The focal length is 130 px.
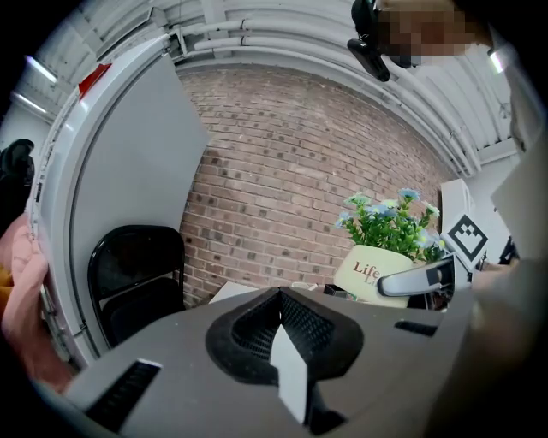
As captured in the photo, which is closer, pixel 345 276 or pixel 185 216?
pixel 345 276

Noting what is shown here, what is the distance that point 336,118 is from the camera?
0.506m

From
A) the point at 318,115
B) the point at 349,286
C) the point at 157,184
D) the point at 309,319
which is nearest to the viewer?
the point at 309,319

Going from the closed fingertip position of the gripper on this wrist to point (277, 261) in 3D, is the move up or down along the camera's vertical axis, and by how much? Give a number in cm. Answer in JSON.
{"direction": "down", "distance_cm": 12.4}

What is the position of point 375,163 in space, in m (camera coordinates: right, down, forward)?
(0.498, -0.280, 0.521)

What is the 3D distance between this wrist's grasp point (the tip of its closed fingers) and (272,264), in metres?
0.445

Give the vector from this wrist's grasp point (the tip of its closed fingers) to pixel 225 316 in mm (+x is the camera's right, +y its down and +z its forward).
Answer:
(-36, 0, -51)

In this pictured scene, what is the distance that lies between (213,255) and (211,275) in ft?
0.324

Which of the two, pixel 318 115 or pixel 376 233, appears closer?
pixel 376 233

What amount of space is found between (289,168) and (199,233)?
479 mm

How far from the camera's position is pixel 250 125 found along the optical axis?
0.502m

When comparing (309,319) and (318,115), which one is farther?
(318,115)

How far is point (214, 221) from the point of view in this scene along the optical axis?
1.698 ft

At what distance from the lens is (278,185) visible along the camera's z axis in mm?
518

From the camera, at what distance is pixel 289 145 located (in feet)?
1.674

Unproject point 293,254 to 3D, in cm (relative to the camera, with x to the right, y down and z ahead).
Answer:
(7.5, 14.8, 53.2)

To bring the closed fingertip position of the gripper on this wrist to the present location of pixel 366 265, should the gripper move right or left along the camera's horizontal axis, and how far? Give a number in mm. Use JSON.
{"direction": "right", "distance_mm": 118}

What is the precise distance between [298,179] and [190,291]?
0.738 meters

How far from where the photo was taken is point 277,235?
527 millimetres

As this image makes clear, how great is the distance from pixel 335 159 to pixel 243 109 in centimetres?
49.4

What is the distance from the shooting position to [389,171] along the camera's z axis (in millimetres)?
524

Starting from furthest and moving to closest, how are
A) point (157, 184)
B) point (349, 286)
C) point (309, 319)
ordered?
point (157, 184)
point (349, 286)
point (309, 319)

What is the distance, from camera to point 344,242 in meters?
0.535

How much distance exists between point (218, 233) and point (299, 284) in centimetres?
40.2

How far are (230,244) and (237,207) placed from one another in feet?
0.519

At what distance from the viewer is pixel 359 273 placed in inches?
6.07

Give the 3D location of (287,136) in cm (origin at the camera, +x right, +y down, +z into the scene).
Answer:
(5.1, -36.6, 50.8)
